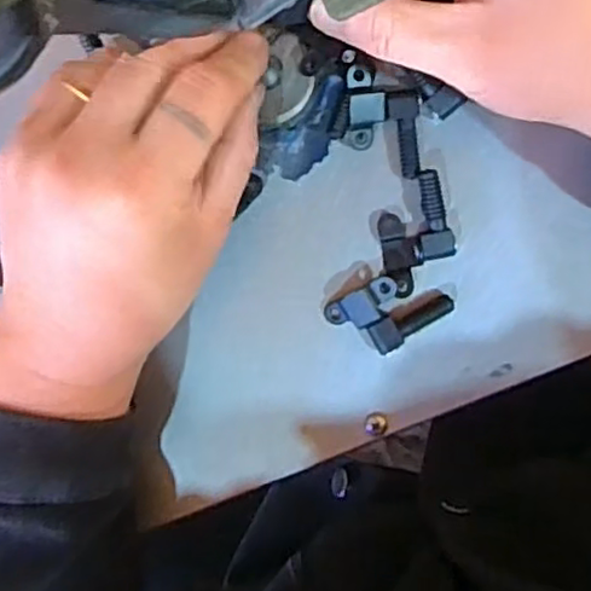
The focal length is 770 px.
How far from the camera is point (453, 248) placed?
0.304 meters

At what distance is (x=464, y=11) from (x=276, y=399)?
0.177m

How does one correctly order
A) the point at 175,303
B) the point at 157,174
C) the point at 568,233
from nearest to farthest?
the point at 157,174
the point at 175,303
the point at 568,233

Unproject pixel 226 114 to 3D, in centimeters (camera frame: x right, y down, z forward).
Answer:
(-2.1, -5.7, 23.6)

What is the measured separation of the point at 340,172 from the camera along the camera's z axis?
313mm

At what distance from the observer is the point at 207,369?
331mm

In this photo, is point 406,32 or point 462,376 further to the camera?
point 462,376

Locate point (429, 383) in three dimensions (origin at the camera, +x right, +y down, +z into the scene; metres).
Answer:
(0.056, 0.036, 0.320)

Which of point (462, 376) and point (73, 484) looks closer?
point (73, 484)

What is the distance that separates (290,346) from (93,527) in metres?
0.100

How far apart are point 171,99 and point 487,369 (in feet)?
0.555

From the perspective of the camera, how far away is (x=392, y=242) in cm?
31.4

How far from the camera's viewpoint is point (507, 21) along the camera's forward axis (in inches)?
8.35

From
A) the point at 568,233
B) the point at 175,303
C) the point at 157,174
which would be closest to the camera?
the point at 157,174

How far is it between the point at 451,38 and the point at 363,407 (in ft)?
0.528

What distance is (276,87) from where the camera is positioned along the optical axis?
0.978 ft

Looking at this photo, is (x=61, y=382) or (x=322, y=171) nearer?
(x=61, y=382)

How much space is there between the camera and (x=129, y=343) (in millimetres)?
261

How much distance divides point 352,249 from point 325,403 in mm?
65

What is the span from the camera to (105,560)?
0.996ft

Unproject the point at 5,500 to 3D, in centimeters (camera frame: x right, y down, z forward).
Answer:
(-9.5, 6.7, 26.8)

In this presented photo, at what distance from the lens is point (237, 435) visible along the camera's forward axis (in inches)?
13.06

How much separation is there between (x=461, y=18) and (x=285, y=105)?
0.310 ft
